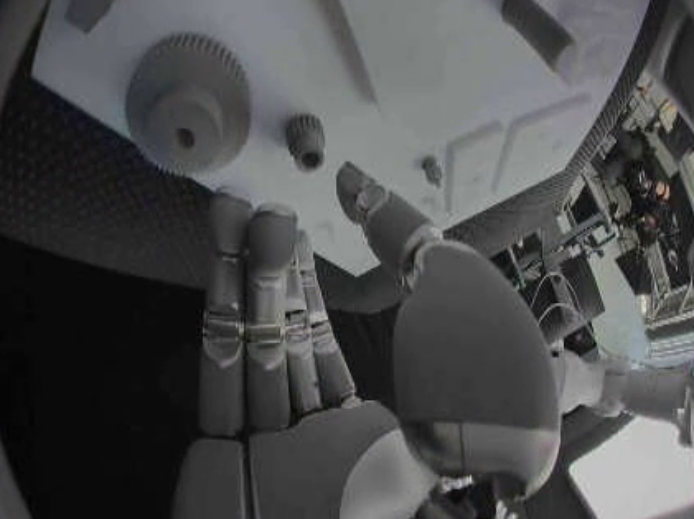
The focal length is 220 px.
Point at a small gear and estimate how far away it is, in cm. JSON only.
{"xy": [309, 137], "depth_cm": 10.4}
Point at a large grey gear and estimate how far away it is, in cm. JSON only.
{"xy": [187, 96], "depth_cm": 5.8}
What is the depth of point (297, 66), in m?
0.08
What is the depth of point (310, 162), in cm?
11.4
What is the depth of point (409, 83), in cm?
10.5
